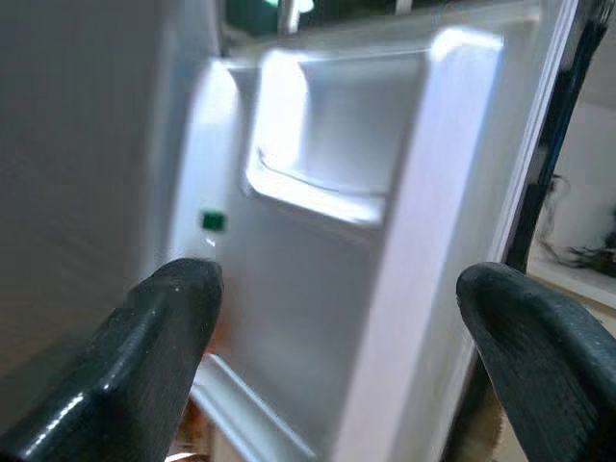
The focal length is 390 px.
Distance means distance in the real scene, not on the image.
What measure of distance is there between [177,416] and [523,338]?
70 millimetres

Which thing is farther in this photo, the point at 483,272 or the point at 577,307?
the point at 483,272

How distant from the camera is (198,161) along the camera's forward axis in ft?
1.608

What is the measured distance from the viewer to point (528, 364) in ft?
0.244

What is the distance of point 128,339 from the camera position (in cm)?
6.3

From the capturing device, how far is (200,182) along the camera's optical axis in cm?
49.6

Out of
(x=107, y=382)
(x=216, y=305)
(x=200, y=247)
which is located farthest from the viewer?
(x=200, y=247)

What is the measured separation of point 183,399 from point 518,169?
26.5 centimetres

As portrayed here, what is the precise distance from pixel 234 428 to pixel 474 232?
0.922ft

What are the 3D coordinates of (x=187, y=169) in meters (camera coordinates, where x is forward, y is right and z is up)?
(0.489, -0.150, 0.078)

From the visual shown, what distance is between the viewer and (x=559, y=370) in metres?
0.065

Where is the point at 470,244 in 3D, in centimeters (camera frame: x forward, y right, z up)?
(29.0, 12.0, -0.9)

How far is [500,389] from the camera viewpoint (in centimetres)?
8.3

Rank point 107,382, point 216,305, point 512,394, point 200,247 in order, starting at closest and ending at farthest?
point 107,382, point 512,394, point 216,305, point 200,247

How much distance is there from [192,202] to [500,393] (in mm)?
463

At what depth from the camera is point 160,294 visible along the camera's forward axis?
2.90 inches

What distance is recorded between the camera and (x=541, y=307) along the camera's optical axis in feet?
0.239

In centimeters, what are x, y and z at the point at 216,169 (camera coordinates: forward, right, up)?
(49.7, -11.6, 7.9)

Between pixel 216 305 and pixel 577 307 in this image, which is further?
pixel 216 305

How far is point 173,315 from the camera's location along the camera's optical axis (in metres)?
0.073

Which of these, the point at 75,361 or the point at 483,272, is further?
the point at 483,272

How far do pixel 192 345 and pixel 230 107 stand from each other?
0.445m
